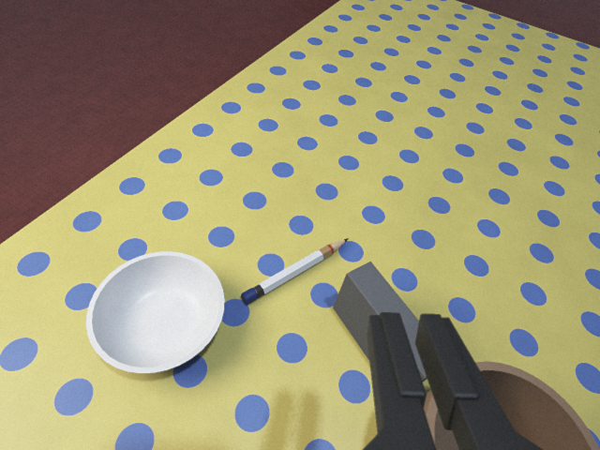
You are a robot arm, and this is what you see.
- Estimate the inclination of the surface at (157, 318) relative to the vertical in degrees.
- approximately 90°
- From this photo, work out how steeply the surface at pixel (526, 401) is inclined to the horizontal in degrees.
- approximately 87°
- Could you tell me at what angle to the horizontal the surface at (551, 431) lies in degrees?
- approximately 87°
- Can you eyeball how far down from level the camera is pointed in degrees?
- approximately 52°
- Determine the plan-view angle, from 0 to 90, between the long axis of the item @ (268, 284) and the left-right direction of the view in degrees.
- approximately 37°
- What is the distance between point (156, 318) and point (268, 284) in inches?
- approximately 3 inches
